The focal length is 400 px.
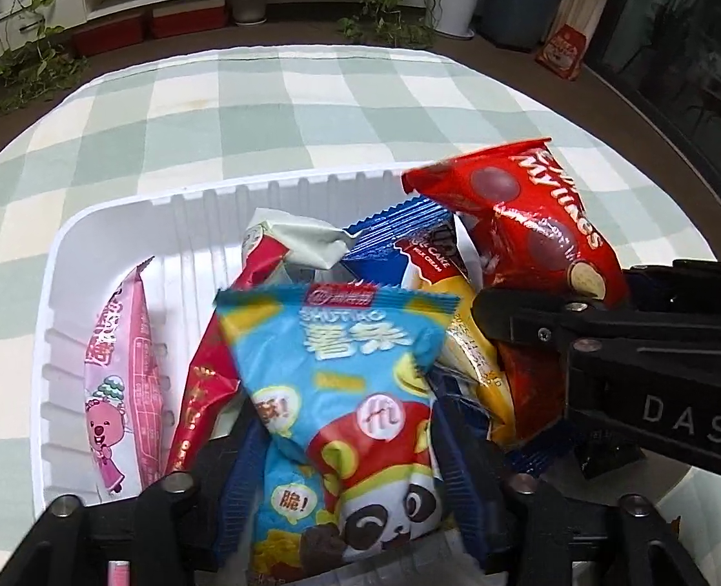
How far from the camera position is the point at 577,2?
1563 mm

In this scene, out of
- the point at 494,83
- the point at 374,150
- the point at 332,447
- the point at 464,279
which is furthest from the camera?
the point at 494,83

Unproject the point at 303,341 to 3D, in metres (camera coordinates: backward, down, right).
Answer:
(-0.100, 0.012, -0.015)

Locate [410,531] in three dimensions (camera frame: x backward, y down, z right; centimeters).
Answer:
(-9.1, 6.3, 1.4)

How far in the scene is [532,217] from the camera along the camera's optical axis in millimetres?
122

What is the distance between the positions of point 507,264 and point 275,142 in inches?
6.89

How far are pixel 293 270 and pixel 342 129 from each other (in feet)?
0.53

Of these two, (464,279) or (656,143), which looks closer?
(464,279)

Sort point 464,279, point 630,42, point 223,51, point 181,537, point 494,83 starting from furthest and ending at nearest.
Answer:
point 630,42 → point 494,83 → point 223,51 → point 464,279 → point 181,537

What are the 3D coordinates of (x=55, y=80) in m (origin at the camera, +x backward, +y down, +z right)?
(-1.126, -0.911, -1.271)

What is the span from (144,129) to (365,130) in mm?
155

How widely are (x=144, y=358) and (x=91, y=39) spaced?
196.9 centimetres

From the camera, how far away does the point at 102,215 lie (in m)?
0.16

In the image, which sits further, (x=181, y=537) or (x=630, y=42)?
(x=630, y=42)

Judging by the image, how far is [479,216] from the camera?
130 mm

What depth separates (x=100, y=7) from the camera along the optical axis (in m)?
1.12

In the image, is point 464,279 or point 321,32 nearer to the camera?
point 464,279

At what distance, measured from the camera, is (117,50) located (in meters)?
1.32

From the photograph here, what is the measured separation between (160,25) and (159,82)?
166.6 centimetres

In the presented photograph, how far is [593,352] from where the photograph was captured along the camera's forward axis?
0.272 ft

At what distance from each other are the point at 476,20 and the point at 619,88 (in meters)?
1.00

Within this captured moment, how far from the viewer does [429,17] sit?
1.64m

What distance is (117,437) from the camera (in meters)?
0.10
